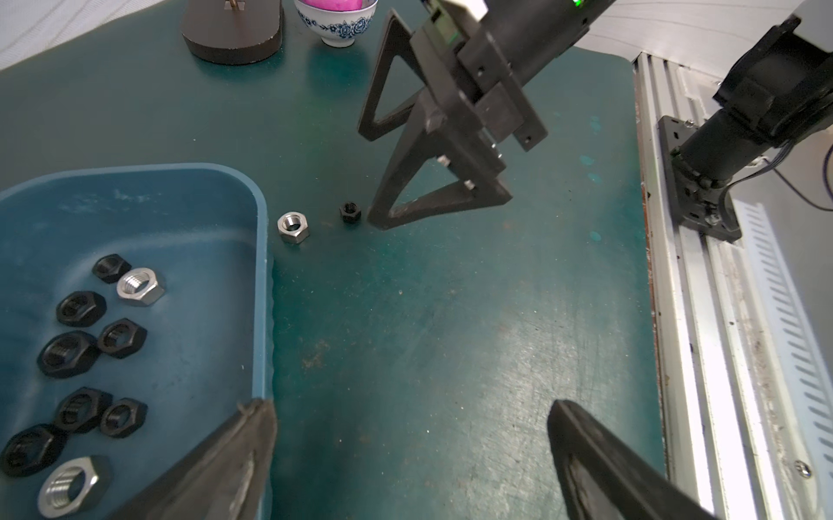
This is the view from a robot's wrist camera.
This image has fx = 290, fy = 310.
What do the fingertips have to move, sideways, up/down and forward/back, to reach the shallow blue-grey plastic storage box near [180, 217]? Roughly is fine.
7 inches to the left, 0 inches up, 6 inches forward.
what's the side-to-side gap from the fingers to the dark nut near [82, 408]
Roughly is fine.
8 inches to the left.
The silver nut near [140, 287] on the left side of the tool? True or false?
True.
